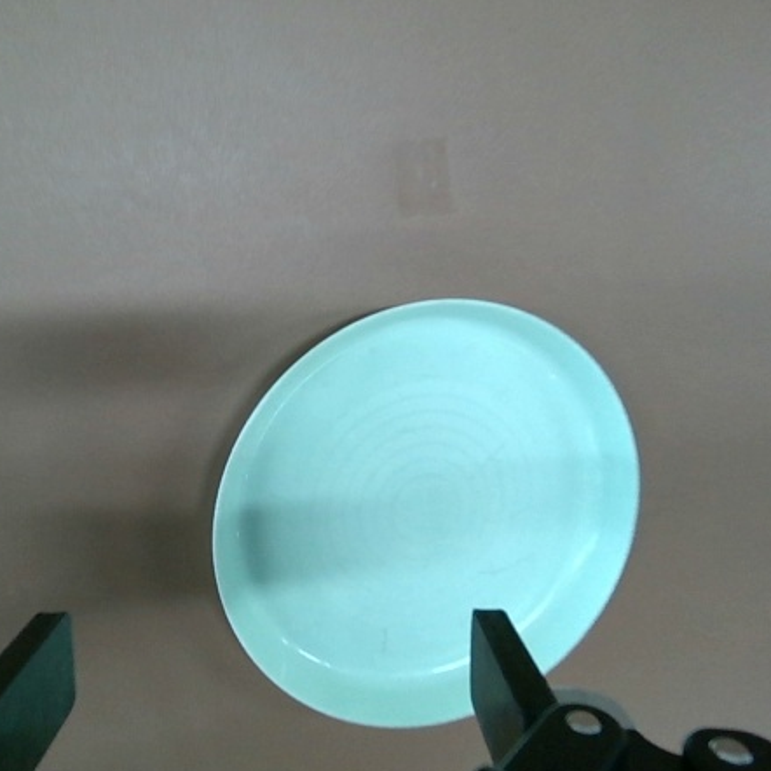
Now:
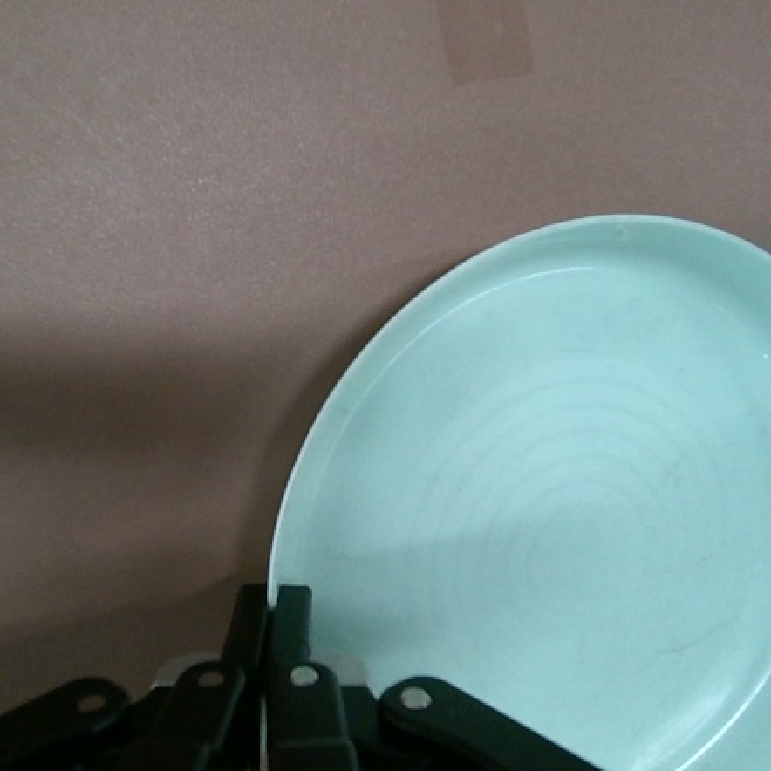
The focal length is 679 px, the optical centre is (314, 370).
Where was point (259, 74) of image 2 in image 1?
[281, 200]
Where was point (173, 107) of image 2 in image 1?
[229, 215]
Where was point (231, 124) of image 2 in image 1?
[261, 228]
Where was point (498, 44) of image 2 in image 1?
[430, 193]
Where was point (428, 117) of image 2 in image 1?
[380, 234]
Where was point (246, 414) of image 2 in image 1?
[248, 396]
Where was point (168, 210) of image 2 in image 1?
[218, 273]
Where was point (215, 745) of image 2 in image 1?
on the gripper
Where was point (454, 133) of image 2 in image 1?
[395, 244]
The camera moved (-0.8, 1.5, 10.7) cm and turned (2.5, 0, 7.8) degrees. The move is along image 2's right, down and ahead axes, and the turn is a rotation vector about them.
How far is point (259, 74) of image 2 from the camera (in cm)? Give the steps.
Same point in image 1: (281, 200)
Lens distortion: small
Corrected for the turn = (281, 200) rotated by (-2.5, 0, -7.8) degrees = (261, 237)
Shift in y = 237 - 74 = 163 px
Pixels from centre = 237 - 370 = -133 px
Depth = (focal length × move down - pixels from centre × move ahead) / shift = (679 × 1.5 - (-133) × 10.7) / 163 = (1018.5 - (-1423.1)) / 163 = 2441.6 / 163 = 15.0 cm
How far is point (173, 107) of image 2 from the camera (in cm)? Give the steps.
Same point in image 1: (229, 215)
Lens distortion: small
Corrected for the turn = (229, 215) rotated by (-2.5, 0, -7.8) degrees = (212, 259)
Shift in y = 259 - 107 = 152 px
Pixels from centre = 259 - 370 = -111 px
Depth = (focal length × move down - pixels from centre × move ahead) / shift = (679 × 1.5 - (-111) × 10.7) / 152 = (1018.5 - (-1187.7)) / 152 = 2206.2 / 152 = 14.5 cm
